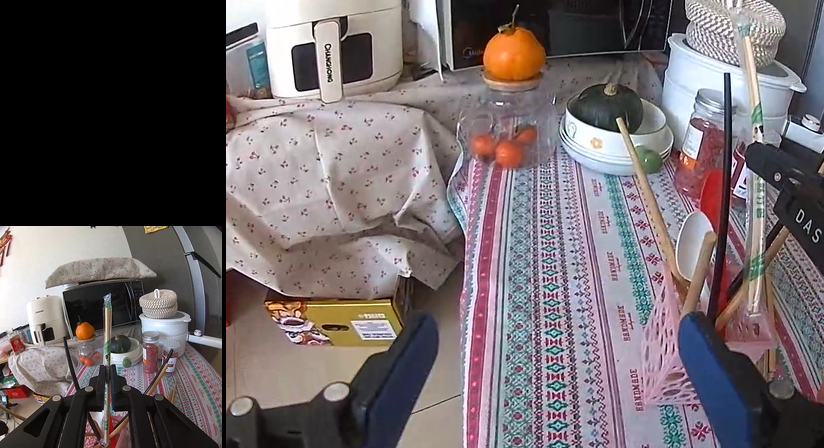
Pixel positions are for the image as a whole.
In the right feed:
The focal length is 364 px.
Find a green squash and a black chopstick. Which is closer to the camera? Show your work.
Green squash: at (611, 111), depth ≈ 47.5 cm
Black chopstick: at (724, 206), depth ≈ 23.5 cm
Comparison: 23.5 < 47.5
Closer: black chopstick
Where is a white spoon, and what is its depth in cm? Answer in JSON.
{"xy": [694, 238], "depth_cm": 23.9}
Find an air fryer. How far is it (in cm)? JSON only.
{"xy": [343, 11], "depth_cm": 38.6}
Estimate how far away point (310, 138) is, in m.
0.429
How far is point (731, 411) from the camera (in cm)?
7.1
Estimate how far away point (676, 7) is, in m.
0.651
